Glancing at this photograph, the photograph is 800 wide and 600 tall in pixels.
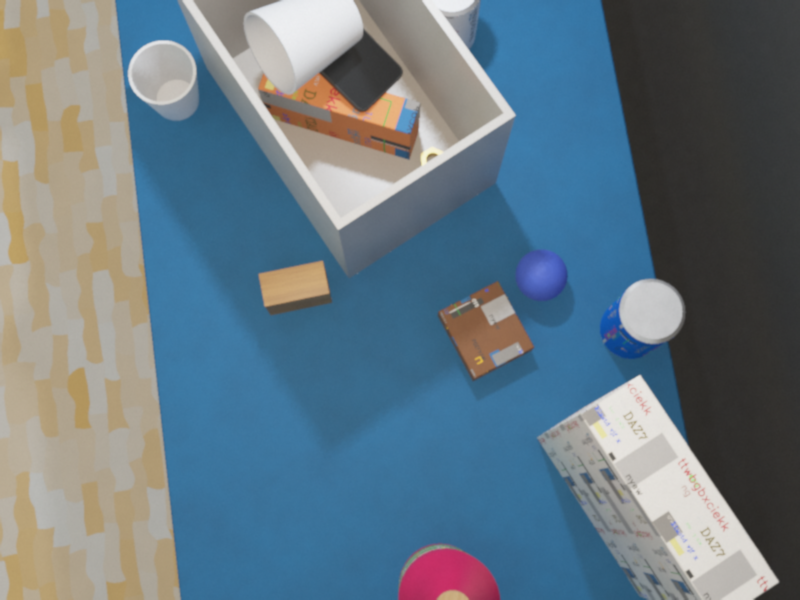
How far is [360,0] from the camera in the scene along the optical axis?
4.276 ft

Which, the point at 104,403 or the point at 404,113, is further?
the point at 104,403

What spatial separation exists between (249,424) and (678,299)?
1.557 ft

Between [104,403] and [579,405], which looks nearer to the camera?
[579,405]

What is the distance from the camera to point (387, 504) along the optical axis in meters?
1.205

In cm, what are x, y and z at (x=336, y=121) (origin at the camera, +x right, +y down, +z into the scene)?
(-6.9, -19.5, 122.0)

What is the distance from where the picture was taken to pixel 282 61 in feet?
3.835

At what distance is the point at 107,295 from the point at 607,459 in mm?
1177

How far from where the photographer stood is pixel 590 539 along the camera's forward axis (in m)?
1.198

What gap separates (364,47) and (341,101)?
0.062 metres

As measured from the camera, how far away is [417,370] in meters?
1.232

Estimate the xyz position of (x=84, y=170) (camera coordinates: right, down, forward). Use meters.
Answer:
(-0.544, -0.223, 1.929)

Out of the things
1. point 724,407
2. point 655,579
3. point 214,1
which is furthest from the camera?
point 724,407

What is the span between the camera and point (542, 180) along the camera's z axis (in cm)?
127.2

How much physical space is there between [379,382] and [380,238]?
166mm

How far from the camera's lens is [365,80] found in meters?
1.186

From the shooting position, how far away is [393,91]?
1.289m
